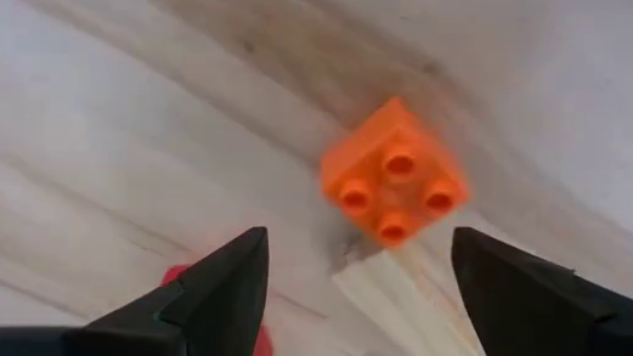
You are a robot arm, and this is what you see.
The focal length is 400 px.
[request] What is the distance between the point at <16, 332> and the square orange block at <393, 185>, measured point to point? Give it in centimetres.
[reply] about 8.5 centimetres
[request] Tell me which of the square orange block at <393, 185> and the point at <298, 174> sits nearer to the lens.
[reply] the square orange block at <393, 185>
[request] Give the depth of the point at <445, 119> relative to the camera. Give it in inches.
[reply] about 4.7 inches
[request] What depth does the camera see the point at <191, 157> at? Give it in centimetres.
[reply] about 13.3 centimetres
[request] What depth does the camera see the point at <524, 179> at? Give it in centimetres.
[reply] about 12.9 centimetres
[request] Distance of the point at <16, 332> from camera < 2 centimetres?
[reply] no
